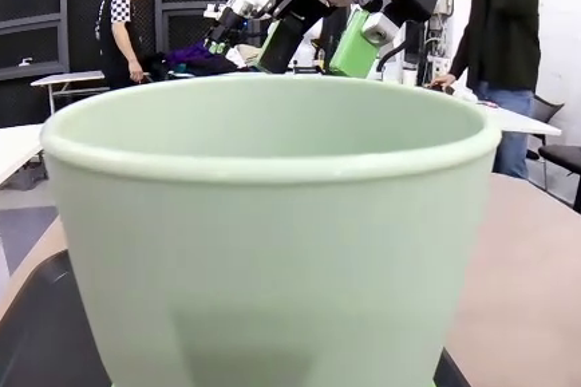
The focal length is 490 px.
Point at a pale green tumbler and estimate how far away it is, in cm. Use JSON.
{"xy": [273, 229], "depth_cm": 5.7}
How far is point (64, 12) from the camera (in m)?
3.802
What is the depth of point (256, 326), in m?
0.064
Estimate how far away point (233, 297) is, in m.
0.062
